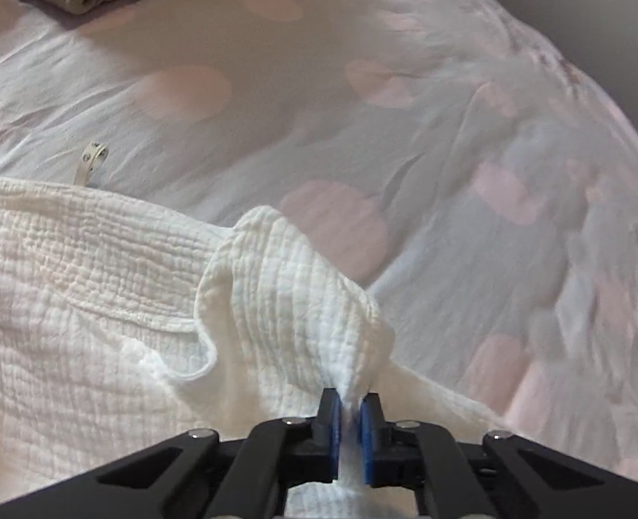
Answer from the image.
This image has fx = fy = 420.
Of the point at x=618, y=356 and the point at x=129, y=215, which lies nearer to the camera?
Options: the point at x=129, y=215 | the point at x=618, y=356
the point at x=129, y=215
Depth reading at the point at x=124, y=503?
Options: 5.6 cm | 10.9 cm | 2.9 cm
5.6 cm
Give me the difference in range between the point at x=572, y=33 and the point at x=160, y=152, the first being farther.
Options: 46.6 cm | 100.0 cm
100.0 cm
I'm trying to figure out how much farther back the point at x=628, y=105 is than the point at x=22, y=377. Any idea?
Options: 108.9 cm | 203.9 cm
108.9 cm
